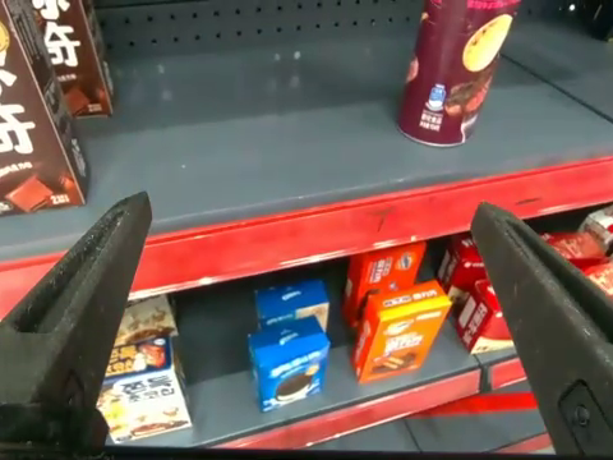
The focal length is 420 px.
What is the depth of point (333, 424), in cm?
61.6
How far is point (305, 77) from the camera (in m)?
0.446
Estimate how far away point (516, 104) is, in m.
0.420
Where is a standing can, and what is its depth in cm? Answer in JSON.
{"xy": [451, 77], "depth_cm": 31.7}
